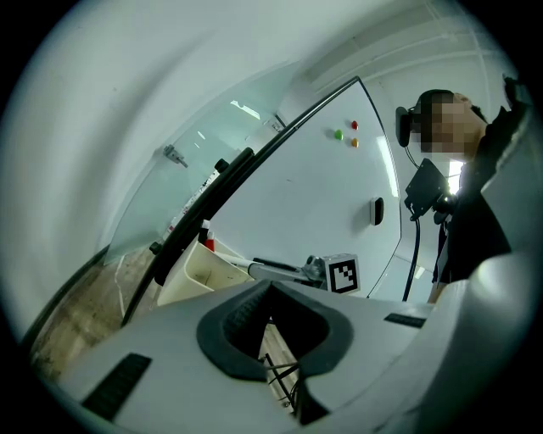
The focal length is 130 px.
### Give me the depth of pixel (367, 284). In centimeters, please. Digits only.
64.6

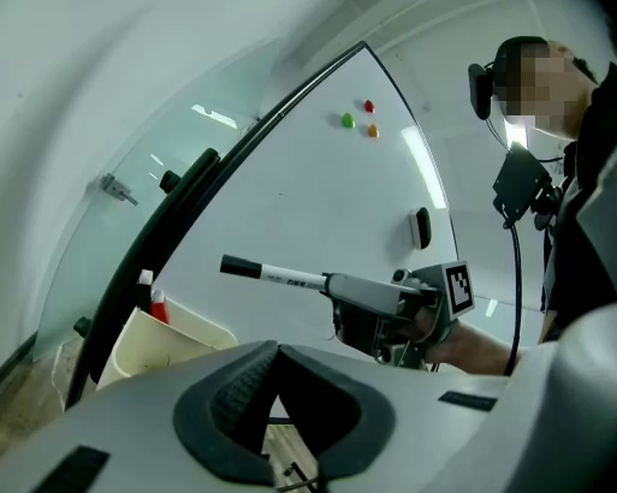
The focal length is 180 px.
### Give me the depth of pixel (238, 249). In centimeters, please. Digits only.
21.0

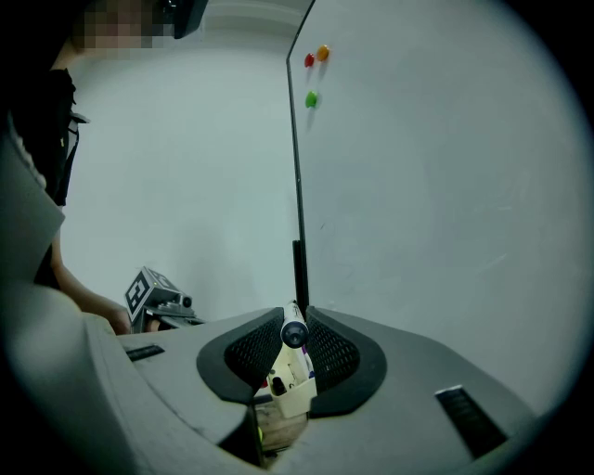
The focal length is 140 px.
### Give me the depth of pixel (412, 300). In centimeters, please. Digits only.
7.5

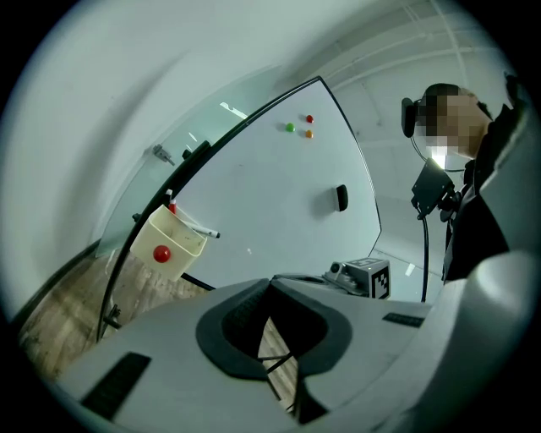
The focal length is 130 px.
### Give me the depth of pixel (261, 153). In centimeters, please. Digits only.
33.8

